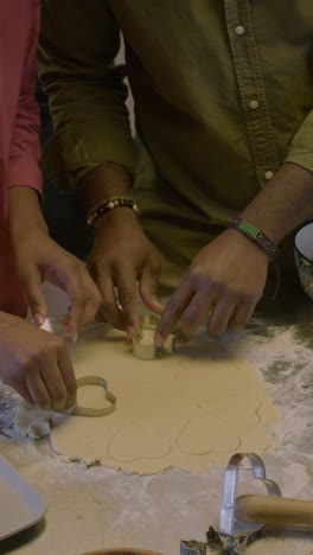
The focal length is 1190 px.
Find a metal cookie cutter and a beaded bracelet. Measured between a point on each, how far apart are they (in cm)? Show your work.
Metal cookie cutter: pixel (148, 339), depth ≈ 155.1 cm
Beaded bracelet: pixel (109, 206), depth ≈ 166.3 cm
Gap in the image plane ≈ 18.7 cm
Depth gap = 166.3 - 155.1 = 11.2 cm
Total distance = sqrt(gap in the image plane^2 + depth gap^2) = sqrt(18.7^2 + 11.2^2) = 21.8 cm
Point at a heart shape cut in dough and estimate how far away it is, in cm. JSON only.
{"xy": [138, 444], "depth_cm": 137.2}
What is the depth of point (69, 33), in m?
1.727
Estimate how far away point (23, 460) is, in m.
1.349
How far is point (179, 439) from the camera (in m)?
1.379
